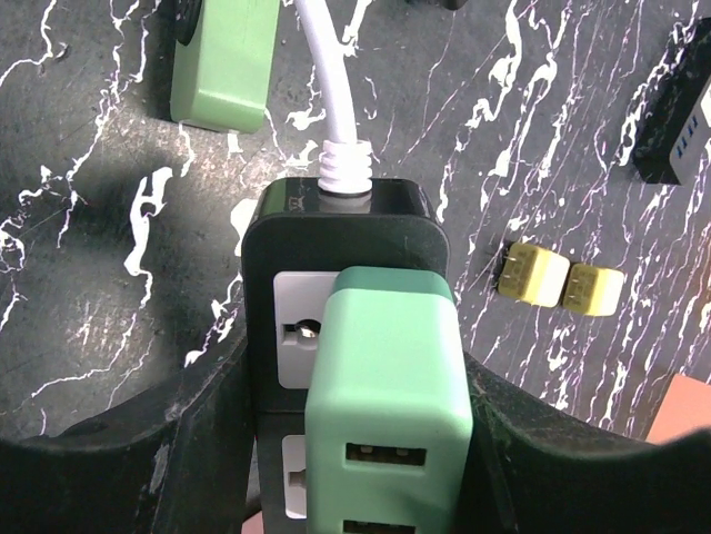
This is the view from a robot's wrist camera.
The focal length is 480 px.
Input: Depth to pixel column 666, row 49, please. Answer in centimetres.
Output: 42.0 centimetres
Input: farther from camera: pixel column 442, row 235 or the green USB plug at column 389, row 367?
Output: pixel column 442, row 235
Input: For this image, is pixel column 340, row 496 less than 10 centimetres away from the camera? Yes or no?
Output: yes
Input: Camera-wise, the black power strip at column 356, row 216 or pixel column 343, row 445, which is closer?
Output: pixel column 343, row 445
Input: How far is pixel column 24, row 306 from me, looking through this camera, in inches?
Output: 7.9 inches
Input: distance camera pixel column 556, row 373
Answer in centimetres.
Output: 43.7 centimetres
